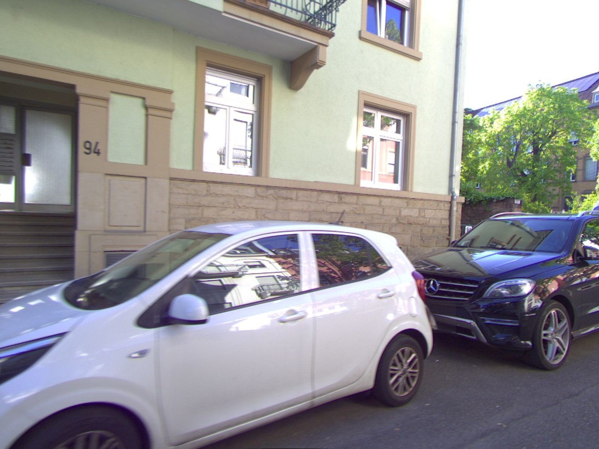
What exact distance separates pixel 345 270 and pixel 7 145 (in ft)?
25.7

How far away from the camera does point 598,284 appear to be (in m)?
4.77

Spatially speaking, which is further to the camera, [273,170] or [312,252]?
[273,170]

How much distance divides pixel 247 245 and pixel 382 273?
127 cm

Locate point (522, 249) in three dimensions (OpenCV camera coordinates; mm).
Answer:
(2761, 300, 4625)

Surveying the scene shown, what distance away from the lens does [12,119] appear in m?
7.36

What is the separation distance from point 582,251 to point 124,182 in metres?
6.38

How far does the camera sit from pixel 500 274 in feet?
13.2

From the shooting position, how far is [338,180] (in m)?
7.97

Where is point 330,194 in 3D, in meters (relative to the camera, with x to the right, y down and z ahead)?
(0.66, -0.62, 7.86)

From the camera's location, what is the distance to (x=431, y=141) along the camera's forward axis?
963 cm

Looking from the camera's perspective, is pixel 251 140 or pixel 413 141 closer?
pixel 251 140

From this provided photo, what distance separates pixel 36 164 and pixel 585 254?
9715mm

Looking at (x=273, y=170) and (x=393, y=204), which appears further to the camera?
(x=393, y=204)

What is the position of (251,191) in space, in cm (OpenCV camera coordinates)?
(-89, -60, 688)

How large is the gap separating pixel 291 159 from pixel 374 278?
475cm

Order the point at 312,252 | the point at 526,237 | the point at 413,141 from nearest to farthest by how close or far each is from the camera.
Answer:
the point at 312,252, the point at 526,237, the point at 413,141

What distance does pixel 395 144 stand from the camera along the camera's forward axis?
30.3 feet

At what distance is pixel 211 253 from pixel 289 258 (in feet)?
1.99

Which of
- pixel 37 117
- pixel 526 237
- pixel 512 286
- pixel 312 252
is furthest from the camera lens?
pixel 37 117

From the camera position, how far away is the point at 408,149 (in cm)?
914

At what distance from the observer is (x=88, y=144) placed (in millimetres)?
5457

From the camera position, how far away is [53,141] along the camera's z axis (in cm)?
779
